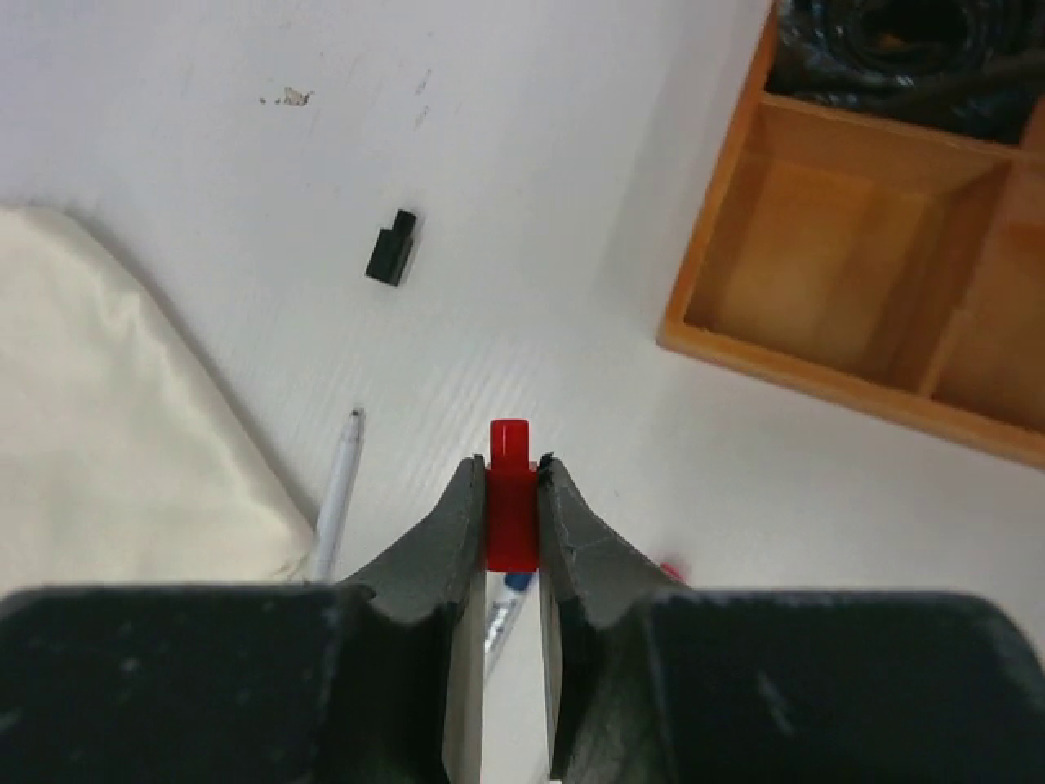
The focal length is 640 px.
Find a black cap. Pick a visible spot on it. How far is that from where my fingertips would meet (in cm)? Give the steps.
Where the fingertips would meet: pixel (514, 466), depth ~ 14.9 cm
Black cap: pixel (391, 249), depth ~ 27.8 cm
Ahead = object depth - fingertip depth = 27.8 - 14.9 = 12.9 cm
Right of the fingertips ~ -5.6 cm
Down from the fingertips ~ -8.0 cm
Total distance = sqrt(ahead**2 + right**2 + down**2) = sqrt(12.9**2 + (-5.6)**2 + (-8.0)**2) = 16.2 cm
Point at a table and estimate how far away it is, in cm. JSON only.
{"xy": [539, 213], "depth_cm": 27.7}
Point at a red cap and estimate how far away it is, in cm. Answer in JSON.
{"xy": [511, 445], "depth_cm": 14.2}
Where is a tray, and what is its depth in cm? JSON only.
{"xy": [719, 280], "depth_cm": 25.7}
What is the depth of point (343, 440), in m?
0.29
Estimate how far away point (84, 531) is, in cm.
30.4
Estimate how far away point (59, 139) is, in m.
0.33
